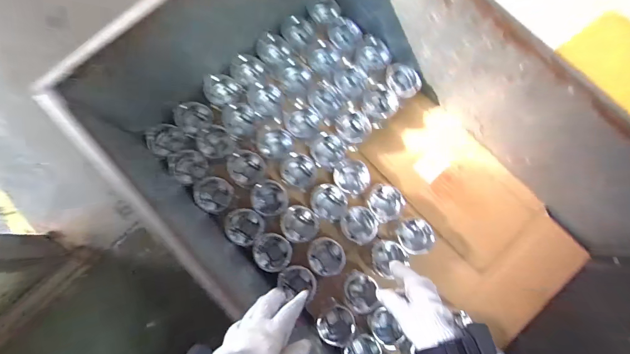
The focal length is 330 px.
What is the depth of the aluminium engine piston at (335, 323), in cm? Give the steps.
Endpoints: (351, 311), (322, 340)
Actual size ≈ 10.0 cm
Apparent size = √((351 − 322)² + (340 − 311)²) = 41 px
Depth = focal length × actual size ÷ apparent size = 330 × 10.0 ÷ 41 = 80.5 cm
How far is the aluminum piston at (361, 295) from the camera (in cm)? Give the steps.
Endpoints: (360, 271), (360, 314)
Actual size ≈ 10.9 cm
Apparent size = 314 − 271 = 43 px
Depth = focal length × actual size ÷ apparent size = 330 × 10.9 ÷ 43 = 83.7 cm
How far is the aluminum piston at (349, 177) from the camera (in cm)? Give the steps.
Endpoints: (337, 166), (365, 189)
Actual size ≈ 10.1 cm
Apparent size = √((365 − 337)² + (189 − 166)²) = 36 px
Depth = focal length × actual size ÷ apparent size = 330 × 10.1 ÷ 36 = 92.6 cm
